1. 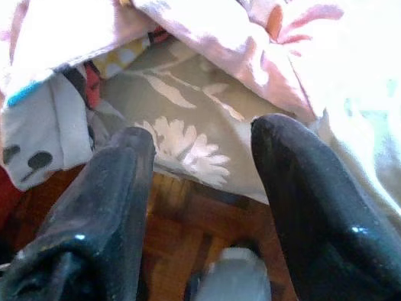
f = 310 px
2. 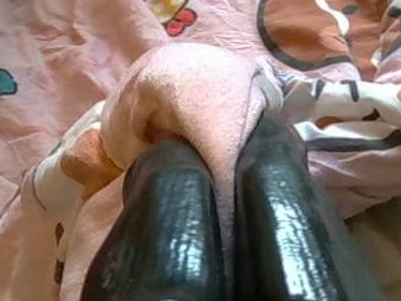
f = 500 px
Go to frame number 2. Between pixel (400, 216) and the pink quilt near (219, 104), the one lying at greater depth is pixel (400, 216).
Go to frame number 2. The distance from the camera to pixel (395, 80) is 39.4 centimetres.
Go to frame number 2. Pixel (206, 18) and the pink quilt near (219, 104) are 51.5 centimetres apart.
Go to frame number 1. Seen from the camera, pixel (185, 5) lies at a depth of 21.3 centimetres.
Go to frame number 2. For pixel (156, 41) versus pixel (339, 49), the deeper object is pixel (156, 41).
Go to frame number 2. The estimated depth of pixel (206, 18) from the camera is 57.8 centimetres.
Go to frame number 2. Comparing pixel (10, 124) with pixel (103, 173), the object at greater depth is pixel (10, 124).
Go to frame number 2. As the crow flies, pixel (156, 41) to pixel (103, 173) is 44.1 centimetres.
